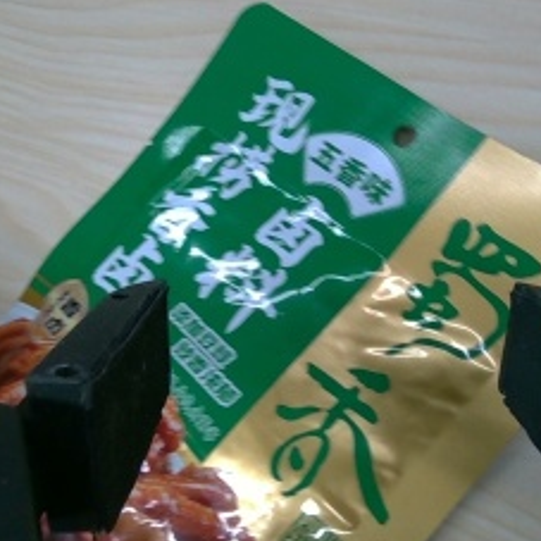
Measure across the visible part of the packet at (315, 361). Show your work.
Real size ≈ 15.5 cm
Endpoints: (110, 191), (466, 487)
Size in pixels = √((466 − 110)² + (487 − 191)²) = 463 px
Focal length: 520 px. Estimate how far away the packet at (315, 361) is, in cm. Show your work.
Depth = focal length × real size / size in pixels = 520 × 15.5 / 463 = 17.4 cm
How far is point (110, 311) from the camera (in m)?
0.086
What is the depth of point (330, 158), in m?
0.177
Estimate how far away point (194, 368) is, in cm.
16.1
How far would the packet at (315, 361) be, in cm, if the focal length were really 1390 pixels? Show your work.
Depth = focal length × real size / size in pixels = 1390 × 15.5 / 463 = 46.5 cm
